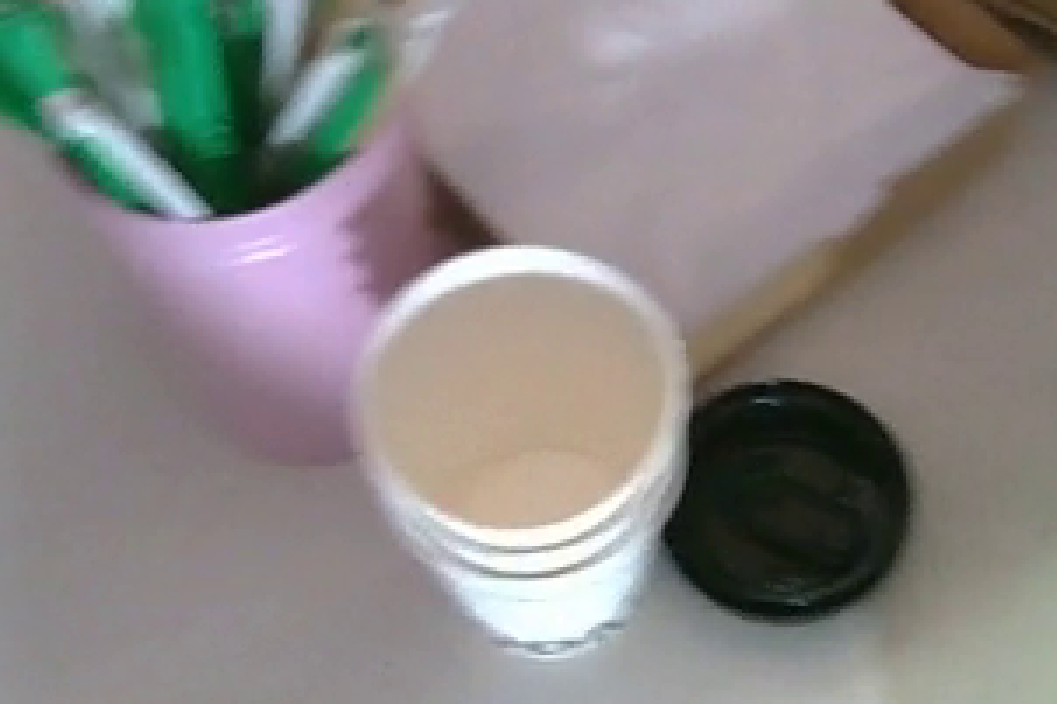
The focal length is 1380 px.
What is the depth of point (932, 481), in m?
0.499
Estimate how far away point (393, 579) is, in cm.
48.7
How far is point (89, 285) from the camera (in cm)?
56.3
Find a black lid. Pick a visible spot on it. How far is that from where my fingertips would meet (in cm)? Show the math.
Where the fingertips would meet: at (599, 696), depth ≈ 9.4 cm
Black lid: at (789, 527), depth ≈ 48.3 cm
Ahead = object depth − fingertip depth = 48.3 − 9.4 = 38.9 cm
Right of the fingertips ≈ 7.3 cm
Down from the fingertips ≈ 8.5 cm
Total distance = √(ahead² + right² + down²) = √(38.9² + 7.3² + 8.5²) = 40.5 cm
